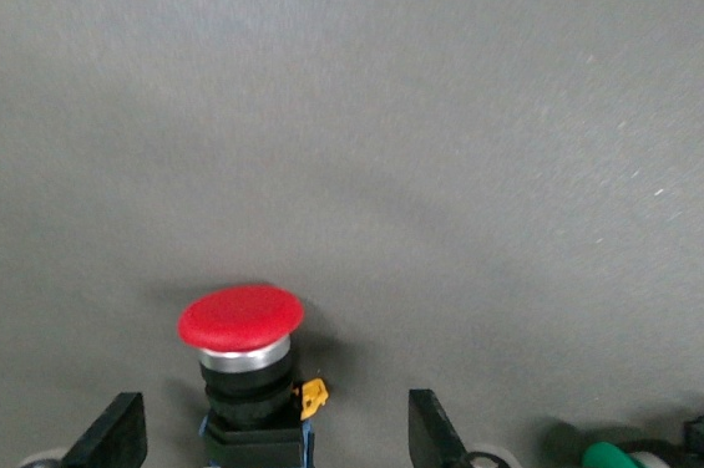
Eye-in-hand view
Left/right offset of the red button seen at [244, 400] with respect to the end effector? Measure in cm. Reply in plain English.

Best guess: 0.8 cm to the left.

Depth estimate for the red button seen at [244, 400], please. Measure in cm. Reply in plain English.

It's roughly 14.0 cm from the lens.

